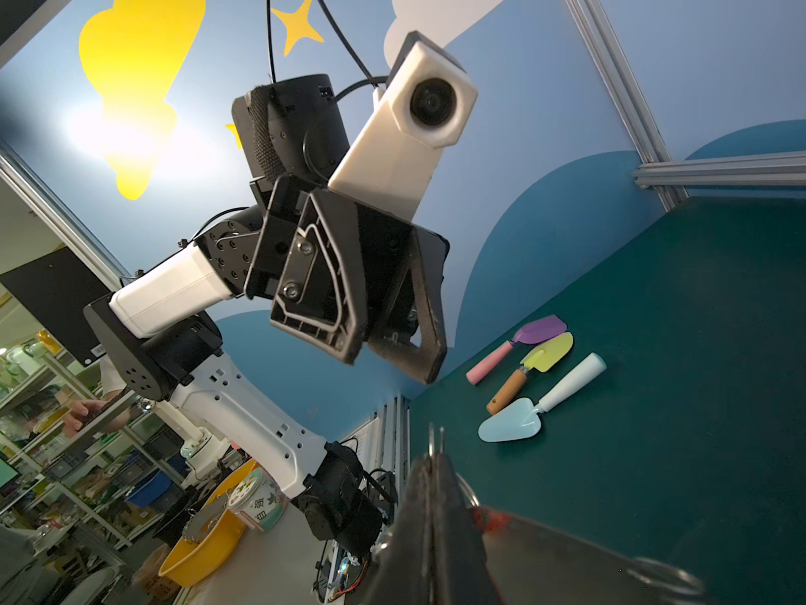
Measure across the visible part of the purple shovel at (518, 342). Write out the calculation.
Actual size ~ 19.9 cm
Opposite edges: (466, 374), (559, 319)
Size in pixels = sqrt((559 - 466)**2 + (374 - 319)**2) = 108 px
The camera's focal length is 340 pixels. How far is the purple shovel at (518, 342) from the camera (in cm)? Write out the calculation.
Distance = focal length * actual size / size in pixels = 340 * 19.9 / 108 = 62.6 cm
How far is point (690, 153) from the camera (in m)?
0.631
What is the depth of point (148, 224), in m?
0.688
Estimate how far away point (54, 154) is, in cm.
64.7
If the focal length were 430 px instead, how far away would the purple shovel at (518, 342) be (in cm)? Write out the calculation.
Distance = focal length * actual size / size in pixels = 430 * 19.9 / 108 = 79.2 cm
